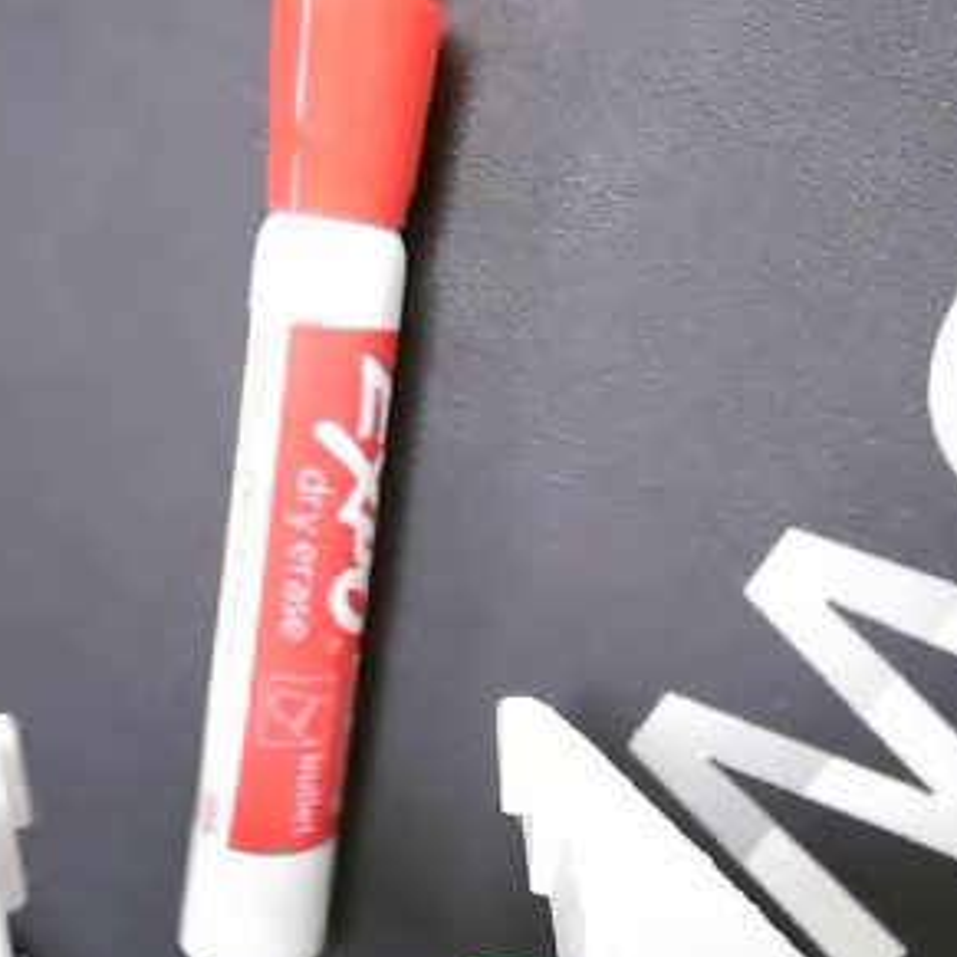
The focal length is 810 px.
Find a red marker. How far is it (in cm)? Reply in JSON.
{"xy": [304, 560], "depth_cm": 12.2}
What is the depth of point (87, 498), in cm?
14.9
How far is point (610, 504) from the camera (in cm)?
12.1
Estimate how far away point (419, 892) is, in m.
0.140
